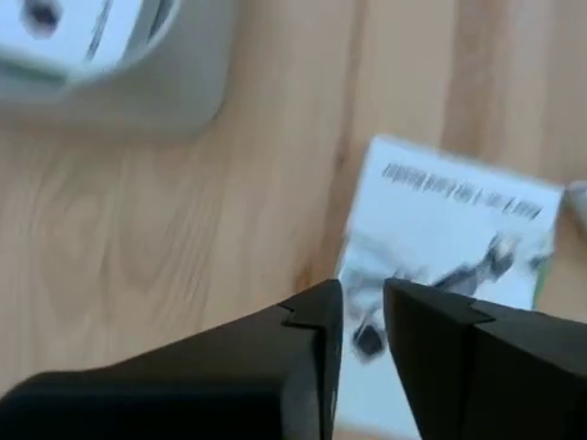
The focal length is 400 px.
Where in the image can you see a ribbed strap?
no ribbed strap in view

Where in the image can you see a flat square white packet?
column 448, row 264

